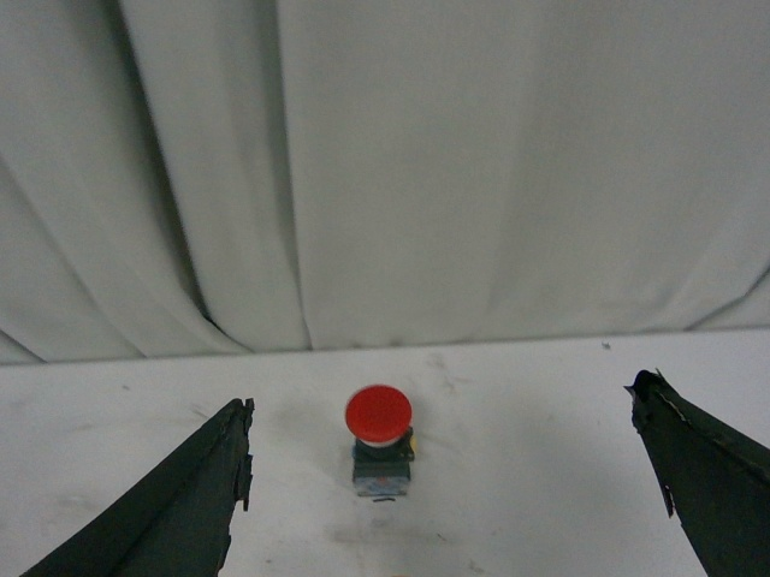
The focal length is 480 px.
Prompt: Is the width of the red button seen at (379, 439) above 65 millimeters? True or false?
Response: False

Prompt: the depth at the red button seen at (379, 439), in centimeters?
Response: It's about 25.8 centimeters away.

